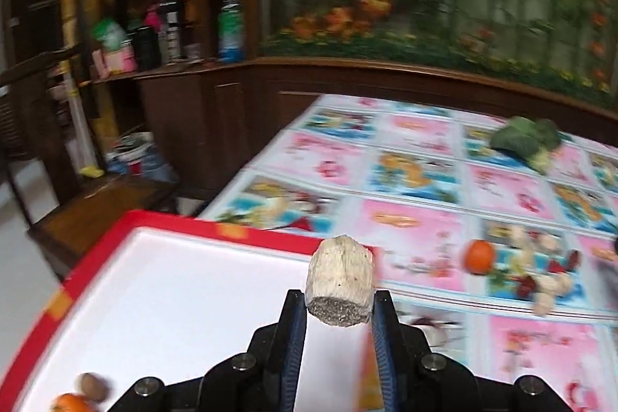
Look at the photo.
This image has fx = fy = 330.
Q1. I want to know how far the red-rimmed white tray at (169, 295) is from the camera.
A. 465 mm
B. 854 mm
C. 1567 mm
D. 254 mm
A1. D

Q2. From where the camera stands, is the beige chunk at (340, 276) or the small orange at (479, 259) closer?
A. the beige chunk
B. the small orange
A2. A

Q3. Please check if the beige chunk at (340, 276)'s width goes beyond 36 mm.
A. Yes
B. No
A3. B

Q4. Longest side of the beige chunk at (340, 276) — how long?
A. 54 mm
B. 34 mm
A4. B

